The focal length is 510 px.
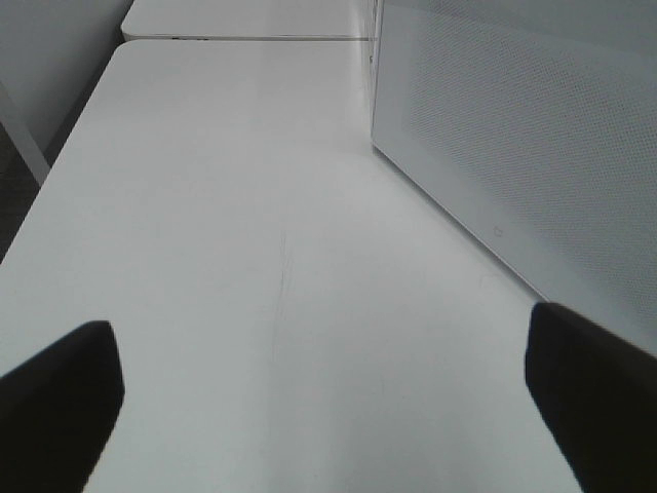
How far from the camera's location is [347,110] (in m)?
0.598

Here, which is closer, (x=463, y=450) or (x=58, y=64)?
(x=463, y=450)

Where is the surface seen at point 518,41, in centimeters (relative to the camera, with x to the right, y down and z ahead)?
(12.5, -11.9, 33.2)

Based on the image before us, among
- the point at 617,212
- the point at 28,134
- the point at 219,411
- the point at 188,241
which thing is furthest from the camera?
the point at 28,134

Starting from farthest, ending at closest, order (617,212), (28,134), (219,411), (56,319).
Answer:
(28,134), (56,319), (219,411), (617,212)

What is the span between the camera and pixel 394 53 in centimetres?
45.1

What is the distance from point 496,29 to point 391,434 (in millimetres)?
283

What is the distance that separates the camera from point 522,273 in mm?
423

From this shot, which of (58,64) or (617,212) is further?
(58,64)

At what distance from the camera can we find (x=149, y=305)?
42.1cm

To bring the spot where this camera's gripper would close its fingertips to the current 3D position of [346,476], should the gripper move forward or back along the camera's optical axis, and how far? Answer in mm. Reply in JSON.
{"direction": "forward", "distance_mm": 208}

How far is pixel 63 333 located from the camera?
1.328 ft

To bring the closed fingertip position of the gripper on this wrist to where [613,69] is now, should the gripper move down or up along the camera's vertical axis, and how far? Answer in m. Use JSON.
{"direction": "up", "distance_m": 0.118}

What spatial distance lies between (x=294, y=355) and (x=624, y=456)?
1.033 feet

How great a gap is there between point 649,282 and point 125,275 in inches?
15.53

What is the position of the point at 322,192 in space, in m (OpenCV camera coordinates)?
(-0.004, -0.032, 0.507)

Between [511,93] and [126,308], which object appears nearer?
[511,93]

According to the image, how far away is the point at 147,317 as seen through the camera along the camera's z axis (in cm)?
41.3

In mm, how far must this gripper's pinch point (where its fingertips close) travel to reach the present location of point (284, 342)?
283

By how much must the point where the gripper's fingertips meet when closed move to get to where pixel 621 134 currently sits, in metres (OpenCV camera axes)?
(0.170, -0.084, 0.174)

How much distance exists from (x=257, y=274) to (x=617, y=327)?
277mm

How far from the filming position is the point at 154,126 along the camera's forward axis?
23.00 inches

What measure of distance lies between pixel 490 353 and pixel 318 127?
1.024 feet

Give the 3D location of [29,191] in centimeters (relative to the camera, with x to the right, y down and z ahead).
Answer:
(-33.1, -3.6, 57.0)

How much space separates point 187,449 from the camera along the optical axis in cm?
34.3

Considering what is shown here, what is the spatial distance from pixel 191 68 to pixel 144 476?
0.500 meters

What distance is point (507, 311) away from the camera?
41.1 cm
